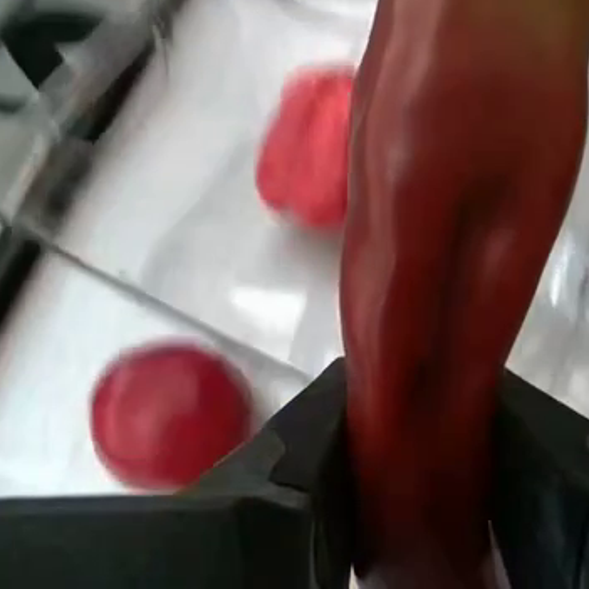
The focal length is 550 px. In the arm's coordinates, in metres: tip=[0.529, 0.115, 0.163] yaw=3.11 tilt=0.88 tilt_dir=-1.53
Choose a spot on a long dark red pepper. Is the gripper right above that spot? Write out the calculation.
Long dark red pepper: pixel (462, 237)
Going straight down, the gripper lands at: (416, 386)
Error right in the image ≈ 0.007 m
Error up in the image ≈ 0.002 m
Image right, in the arm's axes = (cos(yaw), sin(yaw)) = (cos(3.11), sin(3.11)) = (-1.000, 0.032)
Image up, in the arm's axes = (-sin(yaw), cos(yaw)) = (-0.032, -1.000)
Move = error right * image right + error up * image up = 0.007 * (-1.000, 0.032) + 0.002 * (-0.032, -1.000) = (-0.007, -0.002) m
Goal = tip + move = (0.529, 0.115) + (-0.007, -0.002) = (0.522, 0.113) m
Length of the move = sqrt((-0.007)^2 + (-0.002)^2) = 0.007 m
Lined up (within 0.02 m)? 0.007 < 0.02, so yes
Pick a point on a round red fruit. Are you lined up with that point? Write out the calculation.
Round red fruit: pixel (168, 411)
Going straight down, the gripper lands at: (416, 386)
Error right in the image ≈ -0.100 m
Error up in the image ≈ 0.030 m (measured in the arm's xy plane; from this camera angle, the point appears below the landing spot)
Image right, in the arm's axes = (cos(yaw), sin(yaw)) = (cos(3.11), sin(3.11)) = (-1.000, 0.032)
Image up, in the arm's axes = (-sin(yaw), cos(yaw)) = (-0.032, -1.000)
Move = error right * image right + error up * image up = -0.100 * (-1.000, 0.032) + 0.030 * (-0.032, -1.000) = (0.099, -0.033) m
Goal = tip + move = (0.529, 0.115) + (0.099, -0.033) = (0.628, 0.082) m
Length of the move = sqrt(0.099^2 + (-0.033)^2) = 0.104 m
Lined up (within 0.02 m)? 0.104 >= 0.02, so no
